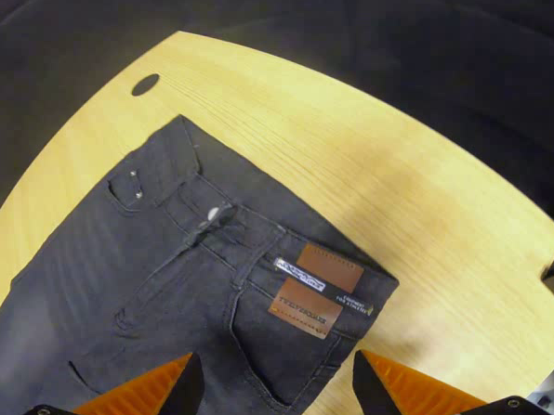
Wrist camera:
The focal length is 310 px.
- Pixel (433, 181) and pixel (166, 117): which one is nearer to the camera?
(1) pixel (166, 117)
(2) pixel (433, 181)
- 2
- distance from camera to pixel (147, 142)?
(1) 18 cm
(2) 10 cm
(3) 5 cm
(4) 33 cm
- 4
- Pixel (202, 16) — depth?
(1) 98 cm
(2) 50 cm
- 2
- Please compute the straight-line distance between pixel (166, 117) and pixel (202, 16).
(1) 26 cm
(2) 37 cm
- 2
